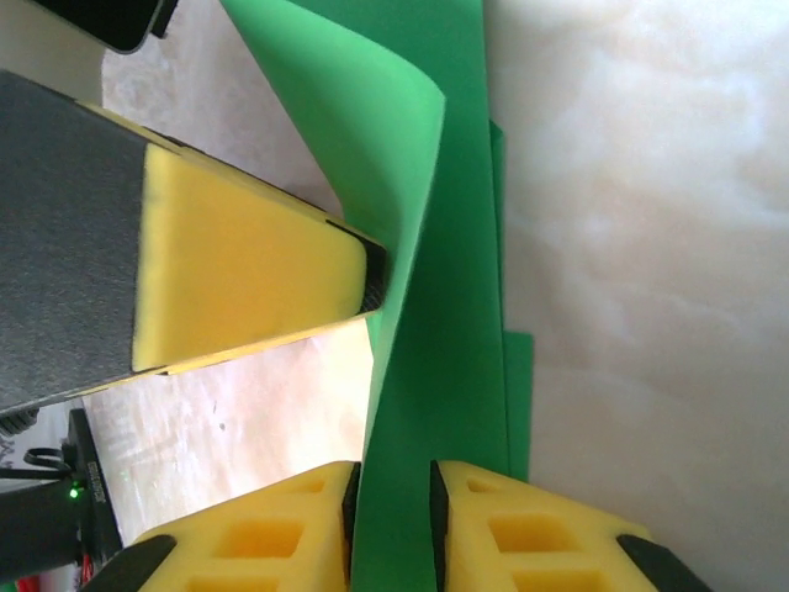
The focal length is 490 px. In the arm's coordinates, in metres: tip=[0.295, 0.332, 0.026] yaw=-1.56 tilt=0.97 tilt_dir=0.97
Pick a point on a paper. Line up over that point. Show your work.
Paper: at (444, 308)
Spot straight below the gripper: (418, 478)
Error right in the image ≈ 0.005 m
Error up in the image ≈ 0.034 m
Image right, in the arm's axes = (cos(yaw), sin(yaw)) = (cos(-1.56), sin(-1.56)) = (0.011, -1.000)
Image up, in the arm's axes = (-sin(yaw), cos(yaw)) = (1.000, 0.011)
Move = error right · image right + error up · image up = 0.005 · (0.011, -1.000) + 0.034 · (1.000, 0.011) = (0.034, -0.005) m
Target = tip + move = (0.295, 0.332) + (0.034, -0.005) = (0.329, 0.327) m
Length of the move = √(0.034² + (-0.005)²) = 0.034 m
Lined up before the move (within 0.02 m)? 0.034 ≥ 0.02, so no
